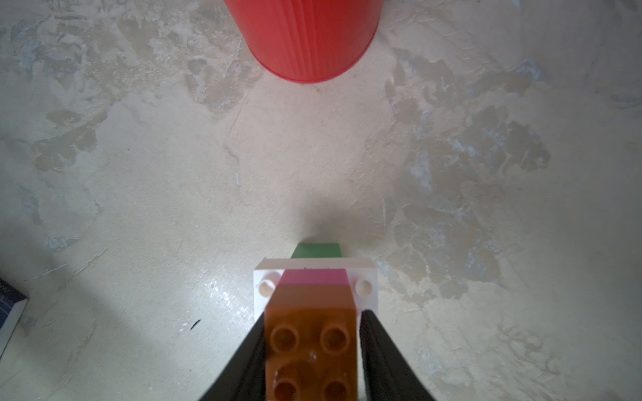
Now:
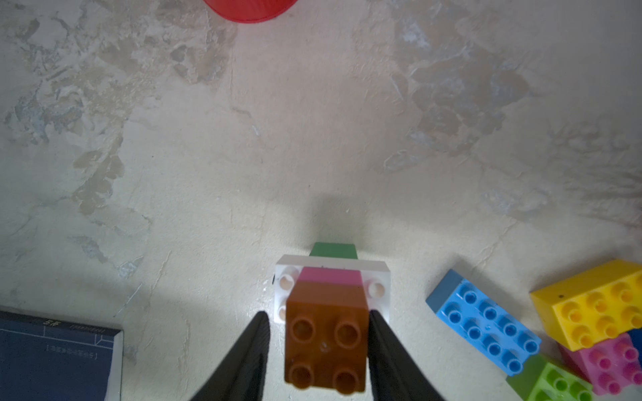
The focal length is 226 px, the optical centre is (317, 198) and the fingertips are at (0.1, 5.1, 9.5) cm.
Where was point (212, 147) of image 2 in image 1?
[189, 172]
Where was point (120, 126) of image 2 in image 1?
[109, 103]
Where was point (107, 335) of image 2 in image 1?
[8, 298]
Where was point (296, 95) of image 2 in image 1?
[289, 167]
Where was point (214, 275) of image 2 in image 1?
[139, 293]
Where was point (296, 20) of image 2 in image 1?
[321, 97]
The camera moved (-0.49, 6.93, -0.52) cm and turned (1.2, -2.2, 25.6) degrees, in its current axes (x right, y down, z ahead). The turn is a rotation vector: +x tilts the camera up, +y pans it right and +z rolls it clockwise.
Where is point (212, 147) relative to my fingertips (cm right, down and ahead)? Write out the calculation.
In image 1: (189, 172)
Lens distortion: small
Corrected for the turn = (189, 172) rotated by (-1.2, 2.2, -25.6) degrees = (202, 232)
Disparity in y = 232 − 147 = 85 px
Pixels from centre = 232 − 198 = 34 px
Depth = (focal length × move down − pixels from centre × move ahead) ÷ disparity = (226 × 6.93 − 34 × (-0.52)) ÷ 85 = (1566.18 − (-17.68)) ÷ 85 = 1583.86 ÷ 85 = 18.6 cm
Right of the camera ≈ -8.7 cm
Down from the camera ≈ -4.0 cm
Offset = (right, down, depth) − fingertips = (-8.7, -4.0, 18.6) − (0.1, 5.1, 9.5) = (-8.8, -9.1, 9.1) cm
Would the fingertips close on that exact spot? no
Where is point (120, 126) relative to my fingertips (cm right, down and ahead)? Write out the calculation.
In image 1: (109, 103)
Lens distortion: small
Corrected for the turn = (109, 103) rotated by (-1.2, 2.2, -25.6) degrees = (107, 205)
Disparity in y = 205 − 126 = 79 px
Pixels from centre = 205 − 198 = 7 px
Depth = (focal length × move down − pixels from centre × move ahead) ÷ disparity = (226 × 6.93 − 7 × (-0.52)) ÷ 79 = (1566.18 − (-3.64)) ÷ 79 = 1569.82 ÷ 79 = 19.9 cm
Right of the camera ≈ -17.4 cm
Down from the camera ≈ -5.9 cm
Offset = (right, down, depth) − fingertips = (-17.4, -5.9, 19.9) − (0.1, 5.1, 9.5) = (-17.5, -11.0, 10.4) cm
Would the fingertips close on that exact spot? no
